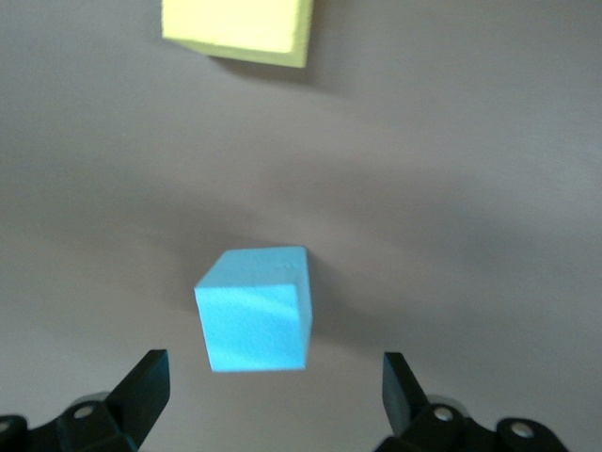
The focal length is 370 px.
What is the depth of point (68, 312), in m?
0.297
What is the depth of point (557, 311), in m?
0.257
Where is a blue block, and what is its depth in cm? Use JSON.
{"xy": [254, 298], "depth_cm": 20.7}
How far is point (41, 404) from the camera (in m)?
0.332
